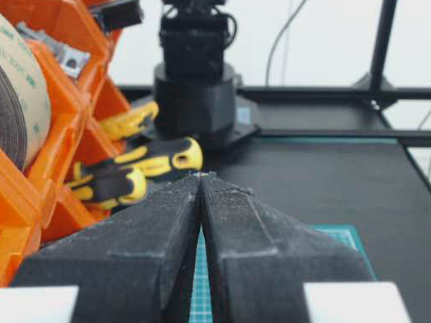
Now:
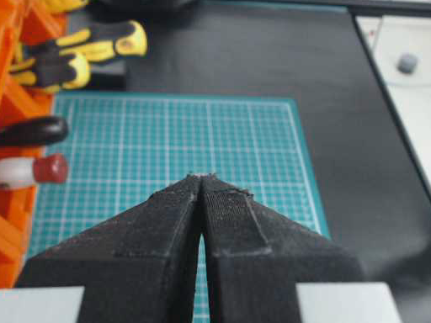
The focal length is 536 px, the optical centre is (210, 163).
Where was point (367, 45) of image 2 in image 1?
[422, 172]
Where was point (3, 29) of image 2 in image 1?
[65, 129]
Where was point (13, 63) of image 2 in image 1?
[71, 179]
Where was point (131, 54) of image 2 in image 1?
[187, 168]
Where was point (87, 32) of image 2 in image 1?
[144, 149]
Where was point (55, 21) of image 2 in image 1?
[112, 145]
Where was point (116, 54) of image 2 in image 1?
[172, 168]
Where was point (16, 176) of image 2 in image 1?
hidden
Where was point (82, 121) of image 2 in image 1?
hidden
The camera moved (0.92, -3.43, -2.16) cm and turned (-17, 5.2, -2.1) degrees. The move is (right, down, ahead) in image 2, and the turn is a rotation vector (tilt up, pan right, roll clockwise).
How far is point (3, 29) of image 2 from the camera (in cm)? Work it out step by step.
Same point in image 1: (65, 129)
Lens distortion: small
Without the rotation = (65, 129) rotated by (17, -5.2, 2.1) degrees = (3, -50)
Parallax in y = -50 − 29 = -79 px
Pixels from centre = -50 − 163 = -213 px
Depth = (focal length × move down − pixels from centre × move ahead) ÷ parallax = (536 × (-3.43) − (-213) × (-2.16)) ÷ (-79) = (-1838.48 − 460.08) ÷ (-79) = -2298.56 ÷ (-79) = 29.1 cm
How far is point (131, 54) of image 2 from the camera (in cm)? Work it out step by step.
Same point in image 1: (187, 168)
Lens distortion: small
Without the rotation = (187, 168) rotated by (17, -5.2, 2.1) degrees = (138, 2)
Parallax in y = 2 − 54 = -52 px
Pixels from centre = 2 − 163 = -161 px
Depth = (focal length × move down − pixels from centre × move ahead) ÷ parallax = (536 × (-3.43) − (-161) × (-2.16)) ÷ (-52) = (-1838.48 − 347.76) ÷ (-52) = -2186.24 ÷ (-52) = 42.0 cm
